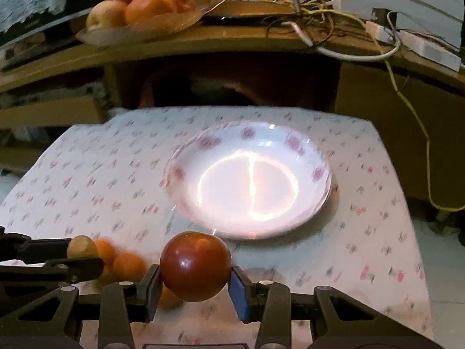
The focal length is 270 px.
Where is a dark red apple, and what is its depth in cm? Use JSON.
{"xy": [196, 265], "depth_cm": 12.2}
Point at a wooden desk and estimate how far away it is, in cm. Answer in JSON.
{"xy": [231, 43], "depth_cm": 34.0}
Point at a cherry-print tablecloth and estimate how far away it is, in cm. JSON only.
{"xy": [108, 184], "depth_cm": 34.4}
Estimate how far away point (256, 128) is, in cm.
33.0
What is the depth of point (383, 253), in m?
0.211
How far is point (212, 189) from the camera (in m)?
0.300
